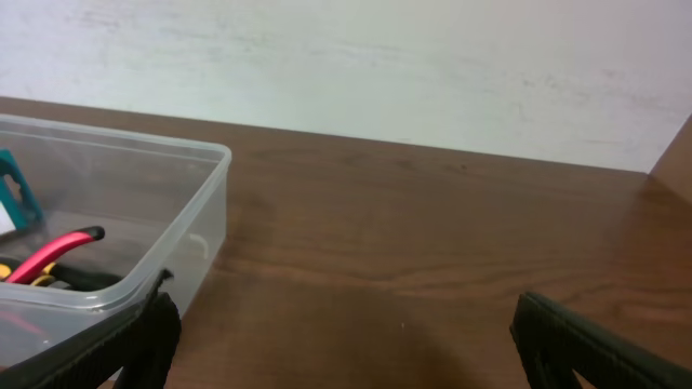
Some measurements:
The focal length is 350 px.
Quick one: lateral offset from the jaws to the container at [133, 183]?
Left 205 millimetres.
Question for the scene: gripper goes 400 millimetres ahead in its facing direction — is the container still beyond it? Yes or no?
No.
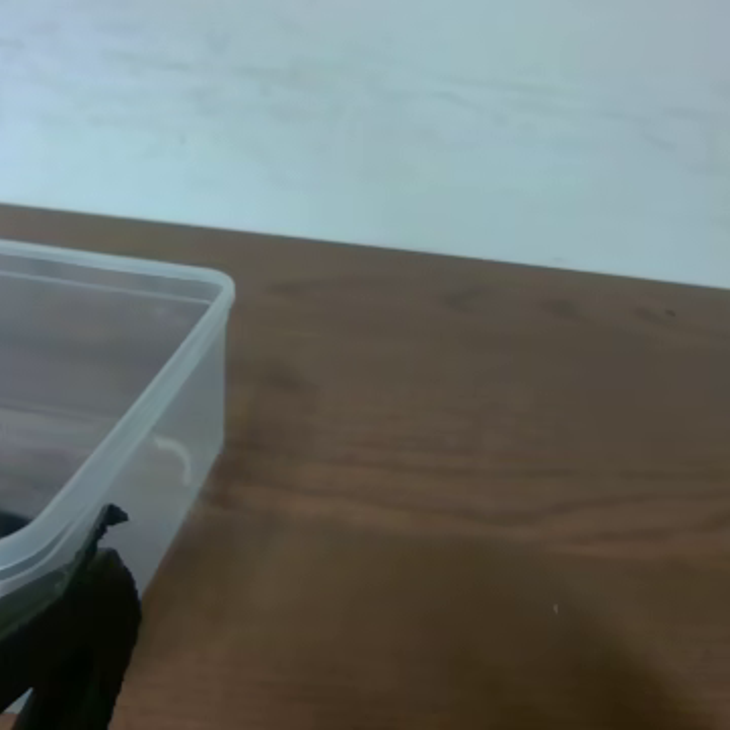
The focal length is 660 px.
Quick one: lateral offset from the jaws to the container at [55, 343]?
Left 202 millimetres.
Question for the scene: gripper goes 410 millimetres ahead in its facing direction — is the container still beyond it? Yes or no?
No.
